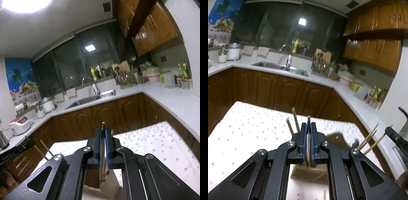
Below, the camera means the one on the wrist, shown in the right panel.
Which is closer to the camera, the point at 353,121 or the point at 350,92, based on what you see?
the point at 353,121

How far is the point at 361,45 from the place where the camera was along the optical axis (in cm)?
107.2

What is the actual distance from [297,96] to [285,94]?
157 mm

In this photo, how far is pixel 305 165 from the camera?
0.17 metres

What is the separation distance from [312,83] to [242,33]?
185.0 centimetres

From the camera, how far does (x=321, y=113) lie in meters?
1.40

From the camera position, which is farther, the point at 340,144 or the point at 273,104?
the point at 273,104

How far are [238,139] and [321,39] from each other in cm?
189.7

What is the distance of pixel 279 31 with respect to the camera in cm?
139.1

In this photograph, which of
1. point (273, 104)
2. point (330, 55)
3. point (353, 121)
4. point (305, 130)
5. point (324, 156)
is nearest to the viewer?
point (324, 156)

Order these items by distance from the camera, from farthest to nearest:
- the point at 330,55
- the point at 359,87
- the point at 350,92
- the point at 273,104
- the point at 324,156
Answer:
1. the point at 330,55
2. the point at 273,104
3. the point at 350,92
4. the point at 359,87
5. the point at 324,156

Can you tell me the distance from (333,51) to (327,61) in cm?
44.3

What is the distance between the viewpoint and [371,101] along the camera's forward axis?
0.91 meters

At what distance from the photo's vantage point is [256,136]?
1.023ft

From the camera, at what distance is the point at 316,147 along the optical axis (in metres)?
0.07

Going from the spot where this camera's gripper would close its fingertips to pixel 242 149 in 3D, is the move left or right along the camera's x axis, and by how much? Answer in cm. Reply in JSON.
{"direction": "left", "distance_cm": 22.3}

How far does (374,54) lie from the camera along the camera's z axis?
831 millimetres

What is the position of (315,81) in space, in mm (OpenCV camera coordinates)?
(87, -230, 1172)

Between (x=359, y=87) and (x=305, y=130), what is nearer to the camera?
(x=305, y=130)

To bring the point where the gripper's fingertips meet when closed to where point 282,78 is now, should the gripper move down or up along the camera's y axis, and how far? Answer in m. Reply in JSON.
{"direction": "up", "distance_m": 0.299}

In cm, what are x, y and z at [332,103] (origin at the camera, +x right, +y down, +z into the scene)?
(30.4, 4.5, 116.9)

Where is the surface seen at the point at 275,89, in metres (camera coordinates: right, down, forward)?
(-0.419, -0.131, 1.173)

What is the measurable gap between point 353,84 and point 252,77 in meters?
1.41

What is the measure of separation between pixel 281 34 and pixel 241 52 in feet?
2.74

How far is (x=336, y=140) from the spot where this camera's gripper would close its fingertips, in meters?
0.12

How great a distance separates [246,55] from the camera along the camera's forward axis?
1.35 meters

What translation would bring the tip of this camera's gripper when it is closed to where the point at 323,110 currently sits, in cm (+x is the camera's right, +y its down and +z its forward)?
(22.2, 12.3, 125.8)
